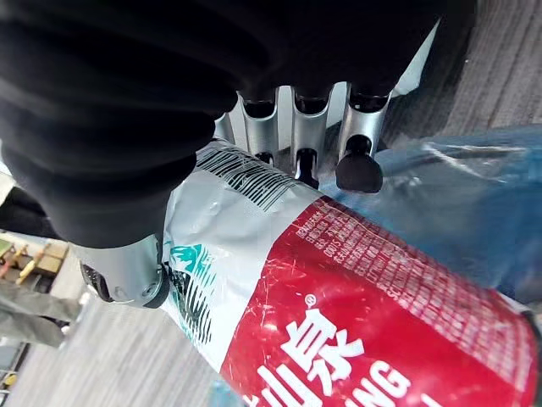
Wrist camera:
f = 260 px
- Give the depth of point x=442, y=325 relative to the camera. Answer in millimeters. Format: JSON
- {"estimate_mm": 65}
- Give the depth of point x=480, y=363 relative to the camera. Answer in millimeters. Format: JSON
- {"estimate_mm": 64}
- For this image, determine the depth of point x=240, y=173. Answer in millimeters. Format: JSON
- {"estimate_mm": 99}
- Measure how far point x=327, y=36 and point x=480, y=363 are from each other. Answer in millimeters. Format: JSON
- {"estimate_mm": 92}
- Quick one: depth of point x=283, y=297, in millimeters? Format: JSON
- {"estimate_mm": 73}
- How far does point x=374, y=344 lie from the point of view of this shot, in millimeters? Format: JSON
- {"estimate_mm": 68}
